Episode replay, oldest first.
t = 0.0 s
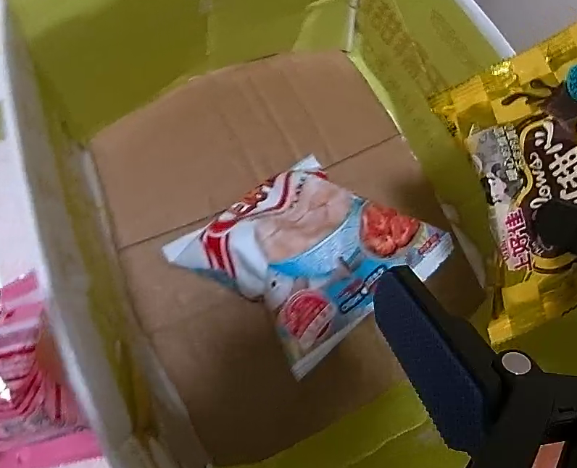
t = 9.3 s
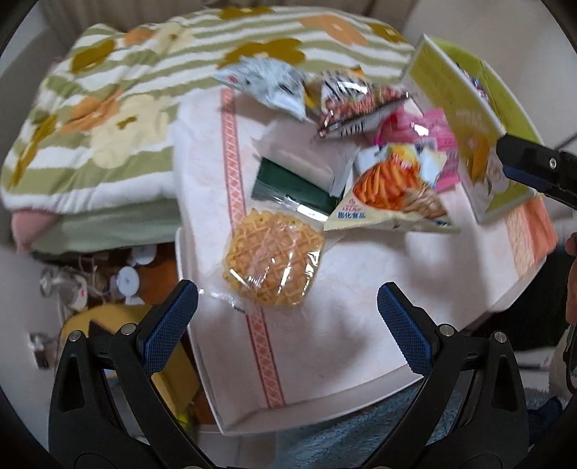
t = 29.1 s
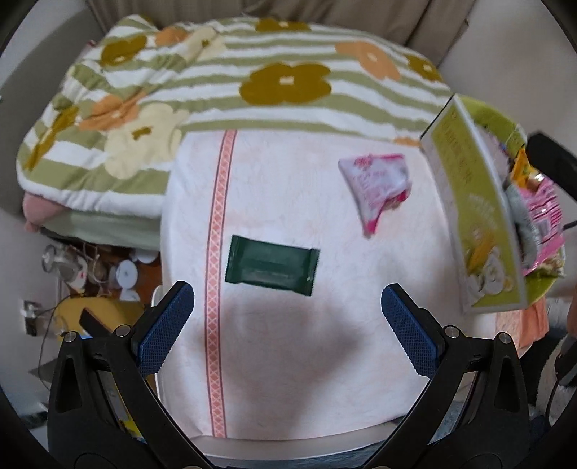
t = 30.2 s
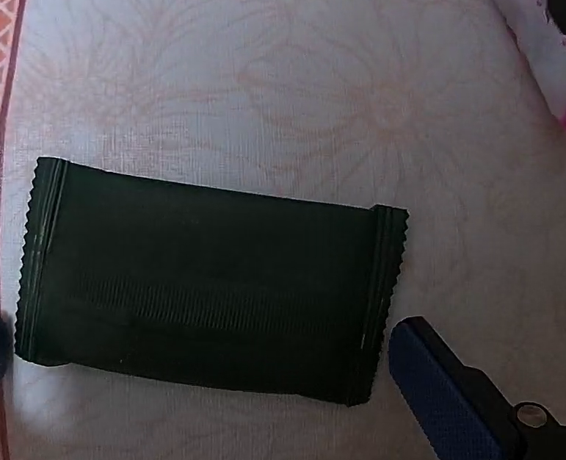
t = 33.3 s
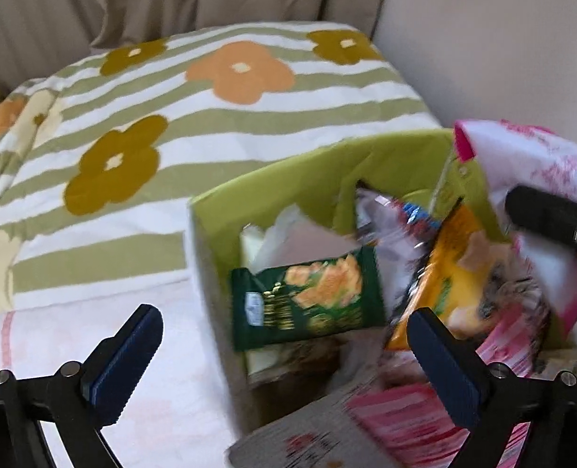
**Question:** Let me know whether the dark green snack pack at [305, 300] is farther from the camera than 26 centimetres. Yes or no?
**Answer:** No

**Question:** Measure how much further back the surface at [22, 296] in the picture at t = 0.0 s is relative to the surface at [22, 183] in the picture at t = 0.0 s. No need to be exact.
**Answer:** 5 centimetres

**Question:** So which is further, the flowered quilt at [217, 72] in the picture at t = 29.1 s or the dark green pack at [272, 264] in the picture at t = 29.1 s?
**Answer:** The flowered quilt

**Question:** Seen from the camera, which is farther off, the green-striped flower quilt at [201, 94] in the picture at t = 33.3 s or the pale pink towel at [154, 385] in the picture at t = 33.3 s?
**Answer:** The green-striped flower quilt

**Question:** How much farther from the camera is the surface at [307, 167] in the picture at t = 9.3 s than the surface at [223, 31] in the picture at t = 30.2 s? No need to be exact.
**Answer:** 10 centimetres

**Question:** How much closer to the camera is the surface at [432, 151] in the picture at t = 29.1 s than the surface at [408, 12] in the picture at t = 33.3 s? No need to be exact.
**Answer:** 45 centimetres

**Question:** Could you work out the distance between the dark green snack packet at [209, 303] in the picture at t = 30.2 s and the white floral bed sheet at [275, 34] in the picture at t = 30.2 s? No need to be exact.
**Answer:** 8 centimetres

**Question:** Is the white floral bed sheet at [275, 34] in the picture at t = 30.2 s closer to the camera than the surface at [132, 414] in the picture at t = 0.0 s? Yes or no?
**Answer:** Yes

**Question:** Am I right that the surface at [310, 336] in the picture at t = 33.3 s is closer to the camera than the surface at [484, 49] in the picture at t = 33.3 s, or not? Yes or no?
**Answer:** Yes

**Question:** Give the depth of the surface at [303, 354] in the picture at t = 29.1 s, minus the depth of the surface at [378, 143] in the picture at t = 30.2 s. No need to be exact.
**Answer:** 9 centimetres

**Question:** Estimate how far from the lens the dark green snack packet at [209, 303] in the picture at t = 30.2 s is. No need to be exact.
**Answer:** 11 centimetres

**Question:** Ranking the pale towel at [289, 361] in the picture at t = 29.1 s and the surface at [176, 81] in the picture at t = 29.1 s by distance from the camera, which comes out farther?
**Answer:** The surface at [176, 81] in the picture at t = 29.1 s

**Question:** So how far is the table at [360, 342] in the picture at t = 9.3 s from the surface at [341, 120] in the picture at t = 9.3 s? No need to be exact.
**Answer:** 23 centimetres

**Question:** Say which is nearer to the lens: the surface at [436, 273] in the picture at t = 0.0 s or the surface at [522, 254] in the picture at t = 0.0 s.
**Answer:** The surface at [522, 254] in the picture at t = 0.0 s

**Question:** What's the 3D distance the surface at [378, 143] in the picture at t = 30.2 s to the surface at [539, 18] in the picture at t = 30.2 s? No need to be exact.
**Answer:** 8 centimetres

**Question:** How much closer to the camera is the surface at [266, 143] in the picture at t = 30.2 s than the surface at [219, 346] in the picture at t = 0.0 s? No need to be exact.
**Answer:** 16 centimetres

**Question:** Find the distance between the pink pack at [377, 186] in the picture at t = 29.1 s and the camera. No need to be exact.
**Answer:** 25 centimetres

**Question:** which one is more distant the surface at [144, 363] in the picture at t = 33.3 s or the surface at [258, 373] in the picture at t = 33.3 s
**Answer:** The surface at [258, 373] in the picture at t = 33.3 s

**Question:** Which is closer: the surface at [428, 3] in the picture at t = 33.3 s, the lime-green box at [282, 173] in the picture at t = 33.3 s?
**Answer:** The lime-green box at [282, 173] in the picture at t = 33.3 s

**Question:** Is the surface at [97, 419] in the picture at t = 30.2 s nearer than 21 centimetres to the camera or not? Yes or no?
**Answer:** Yes

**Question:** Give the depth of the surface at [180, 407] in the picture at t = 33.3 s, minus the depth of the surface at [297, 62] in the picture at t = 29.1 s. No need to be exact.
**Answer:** -41 centimetres

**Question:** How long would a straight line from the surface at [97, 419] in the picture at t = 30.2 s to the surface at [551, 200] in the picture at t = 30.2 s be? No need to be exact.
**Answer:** 16 centimetres

